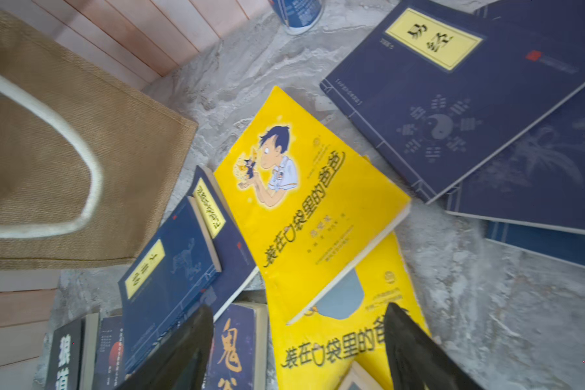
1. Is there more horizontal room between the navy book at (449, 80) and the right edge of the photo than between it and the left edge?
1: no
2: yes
1
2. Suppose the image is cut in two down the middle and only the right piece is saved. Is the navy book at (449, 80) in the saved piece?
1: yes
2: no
1
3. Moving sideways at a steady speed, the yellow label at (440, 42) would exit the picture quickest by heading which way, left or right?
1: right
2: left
1
